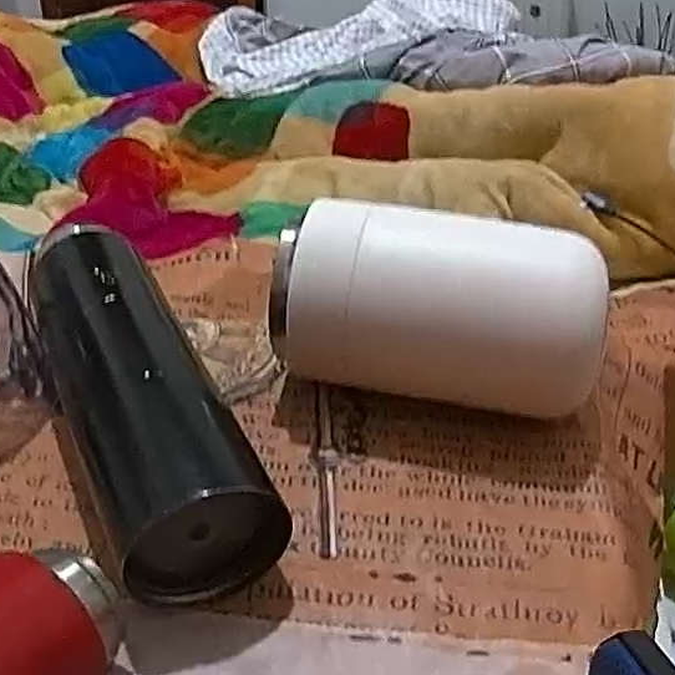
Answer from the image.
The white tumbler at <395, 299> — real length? 13.9 centimetres.
